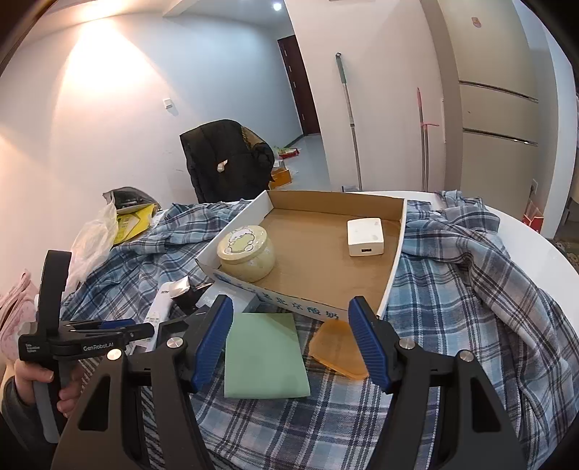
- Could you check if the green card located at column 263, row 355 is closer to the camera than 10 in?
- yes
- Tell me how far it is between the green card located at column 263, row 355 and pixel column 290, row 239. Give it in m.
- In the real scene, the green card located at column 263, row 355 and pixel column 290, row 239 are separated by 0.184 m, point to point.
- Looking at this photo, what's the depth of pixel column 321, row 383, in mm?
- The camera is separated from pixel column 321, row 383 by 163 mm.
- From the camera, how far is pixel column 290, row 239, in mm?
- The estimated depth of pixel column 290, row 239 from the camera is 327 mm.
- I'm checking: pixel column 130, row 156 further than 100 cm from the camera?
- yes
